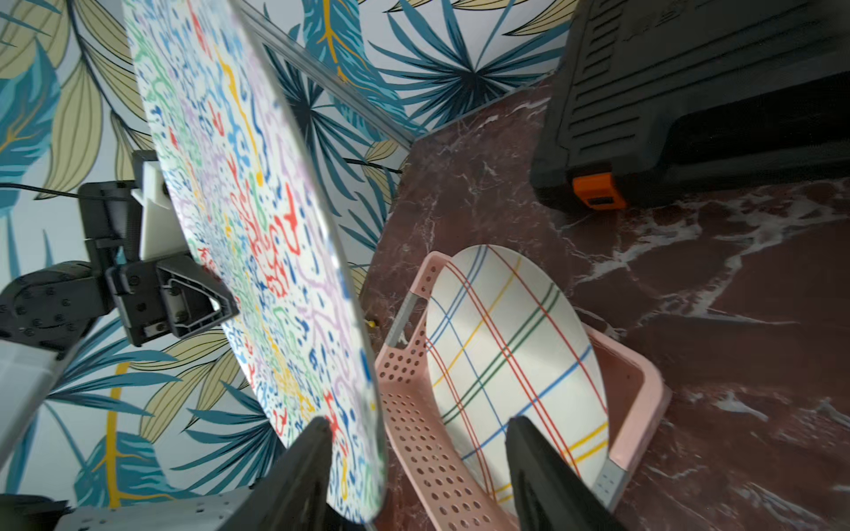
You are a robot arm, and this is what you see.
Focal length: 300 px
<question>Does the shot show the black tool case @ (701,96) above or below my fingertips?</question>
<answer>In the shot, the black tool case @ (701,96) is above the fingertips.</answer>
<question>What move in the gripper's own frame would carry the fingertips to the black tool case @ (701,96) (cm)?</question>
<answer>You'd move 22.0 centimeters right, 9.1 centimeters up and 20.2 centimeters forward.</answer>
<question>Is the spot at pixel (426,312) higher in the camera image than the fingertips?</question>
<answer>Yes.</answer>
